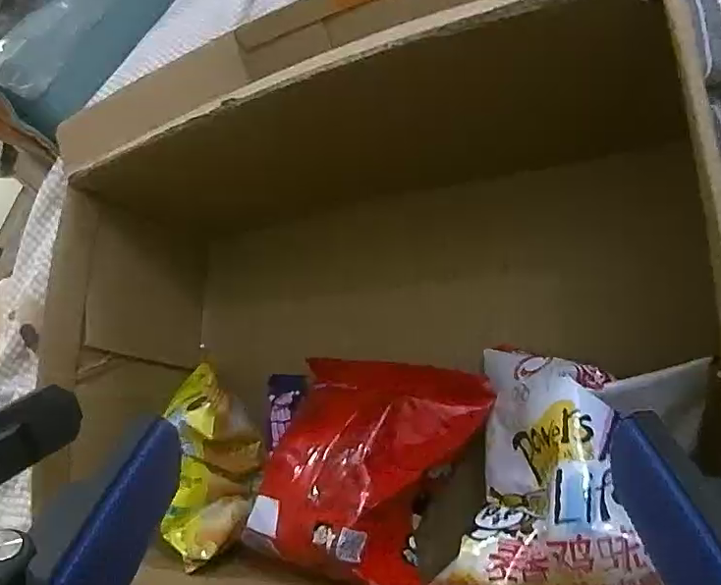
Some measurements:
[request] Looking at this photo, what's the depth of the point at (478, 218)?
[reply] 259mm
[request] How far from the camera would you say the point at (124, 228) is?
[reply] 305mm
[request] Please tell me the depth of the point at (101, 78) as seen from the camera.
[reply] 560mm
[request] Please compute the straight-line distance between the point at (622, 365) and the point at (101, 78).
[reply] 564mm
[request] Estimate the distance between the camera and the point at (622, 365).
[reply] 211mm
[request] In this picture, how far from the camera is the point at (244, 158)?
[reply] 252mm
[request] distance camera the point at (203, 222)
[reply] 325mm
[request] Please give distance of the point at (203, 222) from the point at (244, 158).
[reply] 84mm
